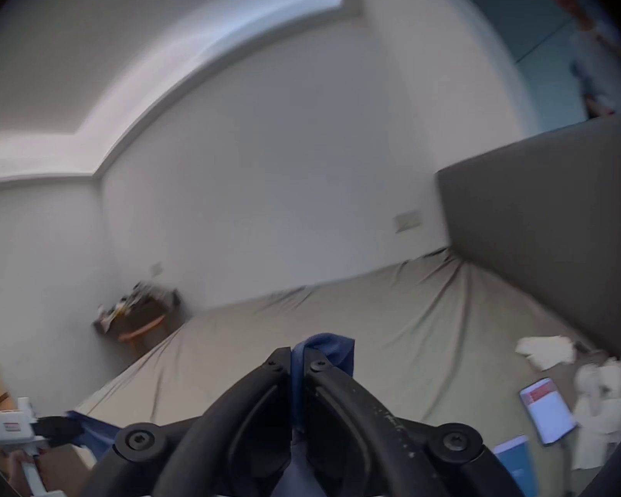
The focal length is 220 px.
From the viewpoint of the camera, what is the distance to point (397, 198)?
1.301m

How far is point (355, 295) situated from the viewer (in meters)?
1.129

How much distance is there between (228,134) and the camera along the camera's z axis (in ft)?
4.680

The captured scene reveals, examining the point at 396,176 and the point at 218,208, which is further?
the point at 218,208

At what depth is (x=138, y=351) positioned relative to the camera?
1.216 m

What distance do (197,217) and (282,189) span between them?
73.6cm

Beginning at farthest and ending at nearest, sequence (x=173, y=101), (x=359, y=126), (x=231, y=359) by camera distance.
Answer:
(x=173, y=101)
(x=359, y=126)
(x=231, y=359)

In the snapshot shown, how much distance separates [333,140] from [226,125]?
2.672 ft

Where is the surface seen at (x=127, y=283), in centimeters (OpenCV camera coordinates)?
(-208.7, 38.6, 191.4)

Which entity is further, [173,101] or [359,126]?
[173,101]

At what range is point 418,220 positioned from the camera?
1298mm

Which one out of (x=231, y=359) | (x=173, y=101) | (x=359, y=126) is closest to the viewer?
(x=231, y=359)

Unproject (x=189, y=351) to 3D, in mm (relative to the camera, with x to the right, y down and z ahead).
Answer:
(-694, 591, 1052)

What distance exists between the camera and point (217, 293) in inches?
65.82

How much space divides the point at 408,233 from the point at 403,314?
0.703 meters

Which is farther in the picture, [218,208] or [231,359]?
[218,208]

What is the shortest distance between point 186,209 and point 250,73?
3.958ft

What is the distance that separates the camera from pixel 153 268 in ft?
5.837

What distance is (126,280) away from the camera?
6.272ft

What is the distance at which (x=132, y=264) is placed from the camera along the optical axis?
1.842 metres

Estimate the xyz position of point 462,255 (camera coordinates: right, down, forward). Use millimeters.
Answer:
(844, 32, 1040)

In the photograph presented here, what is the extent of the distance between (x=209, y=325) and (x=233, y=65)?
2.056 meters

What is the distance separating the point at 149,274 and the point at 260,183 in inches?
58.63
